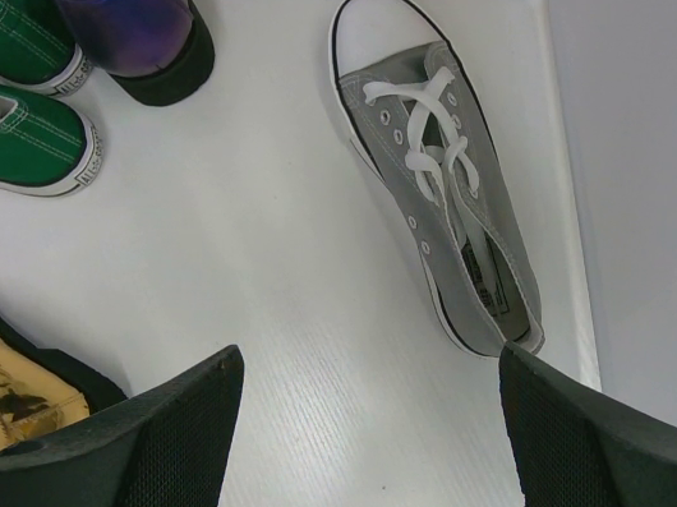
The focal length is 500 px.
Question: From the camera's view, does putting your hand on the right side of the shiny gold shoe and pushing move the shiny gold shoe toward the sneaker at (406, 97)?
Answer: no

Question: To help someone find the sneaker, should I tell them to look left of the shiny gold shoe in the image?
Answer: no

